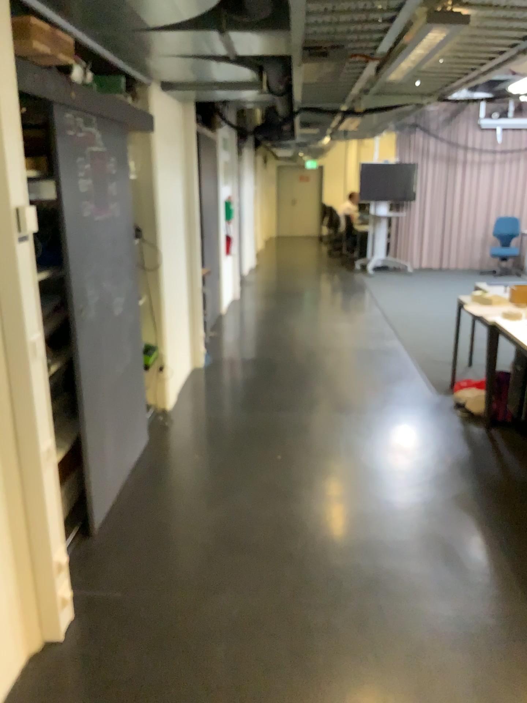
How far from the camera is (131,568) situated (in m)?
2.52

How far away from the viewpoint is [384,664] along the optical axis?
2016mm

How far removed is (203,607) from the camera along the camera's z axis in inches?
90.5

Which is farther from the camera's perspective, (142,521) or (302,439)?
(302,439)

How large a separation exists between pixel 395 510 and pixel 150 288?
7.16 ft

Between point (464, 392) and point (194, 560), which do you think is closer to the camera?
point (194, 560)

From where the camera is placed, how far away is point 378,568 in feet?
8.27

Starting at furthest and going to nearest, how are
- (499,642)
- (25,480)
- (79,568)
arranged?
(79,568)
(499,642)
(25,480)

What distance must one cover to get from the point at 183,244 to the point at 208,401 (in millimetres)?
1199

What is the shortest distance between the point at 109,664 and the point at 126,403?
4.83 ft

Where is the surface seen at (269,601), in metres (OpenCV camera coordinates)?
(0.03, 1.02, 2.33)

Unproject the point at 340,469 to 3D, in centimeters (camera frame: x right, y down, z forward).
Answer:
(45, 72, 339)

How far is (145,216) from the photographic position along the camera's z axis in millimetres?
3902

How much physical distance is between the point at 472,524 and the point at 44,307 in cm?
231

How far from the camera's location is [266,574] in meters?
2.49

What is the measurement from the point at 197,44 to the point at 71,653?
2468mm

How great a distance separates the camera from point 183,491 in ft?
10.3

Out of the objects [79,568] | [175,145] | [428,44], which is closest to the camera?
[428,44]

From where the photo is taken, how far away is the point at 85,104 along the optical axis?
2.49 meters

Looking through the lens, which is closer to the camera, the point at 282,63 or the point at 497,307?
the point at 282,63

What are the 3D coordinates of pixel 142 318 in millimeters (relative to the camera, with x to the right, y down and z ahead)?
(-815, -172, 4016)

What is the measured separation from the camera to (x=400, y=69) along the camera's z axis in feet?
8.74

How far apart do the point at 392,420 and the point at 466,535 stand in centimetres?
138
